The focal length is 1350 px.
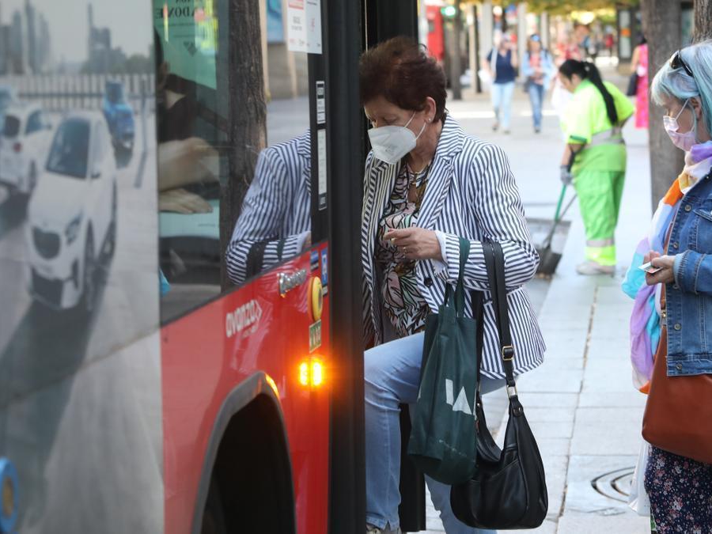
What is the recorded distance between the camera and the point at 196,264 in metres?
2.31

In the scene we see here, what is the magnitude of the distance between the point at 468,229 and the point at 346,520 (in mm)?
869

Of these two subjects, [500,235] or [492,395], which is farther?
[492,395]

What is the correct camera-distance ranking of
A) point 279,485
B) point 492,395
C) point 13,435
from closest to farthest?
point 13,435, point 279,485, point 492,395

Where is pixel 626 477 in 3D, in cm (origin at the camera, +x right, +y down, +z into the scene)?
(114, 89, 564)

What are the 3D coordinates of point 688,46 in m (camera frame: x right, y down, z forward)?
(0.91, -0.60, 3.66)

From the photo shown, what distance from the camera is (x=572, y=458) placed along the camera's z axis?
5.95 meters

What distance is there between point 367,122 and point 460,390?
115 cm

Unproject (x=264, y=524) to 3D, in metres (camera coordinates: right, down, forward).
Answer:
(-0.20, 0.57, 3.01)

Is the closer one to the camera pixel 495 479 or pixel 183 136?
pixel 183 136

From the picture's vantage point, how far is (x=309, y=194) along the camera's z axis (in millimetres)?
3208

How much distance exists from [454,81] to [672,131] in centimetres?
3281

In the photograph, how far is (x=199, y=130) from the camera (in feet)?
7.61

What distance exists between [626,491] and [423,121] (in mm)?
2349

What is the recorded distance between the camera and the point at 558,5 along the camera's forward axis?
5045 centimetres

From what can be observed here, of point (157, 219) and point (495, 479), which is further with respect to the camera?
point (495, 479)

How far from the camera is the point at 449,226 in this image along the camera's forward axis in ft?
12.1

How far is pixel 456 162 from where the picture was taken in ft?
12.1

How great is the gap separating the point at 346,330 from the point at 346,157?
437 millimetres

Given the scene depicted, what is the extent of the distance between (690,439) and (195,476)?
173 centimetres

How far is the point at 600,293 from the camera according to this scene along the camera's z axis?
33.6 ft

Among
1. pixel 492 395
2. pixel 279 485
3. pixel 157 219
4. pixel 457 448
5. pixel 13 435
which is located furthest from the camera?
pixel 492 395

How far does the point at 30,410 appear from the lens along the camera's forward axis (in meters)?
1.60
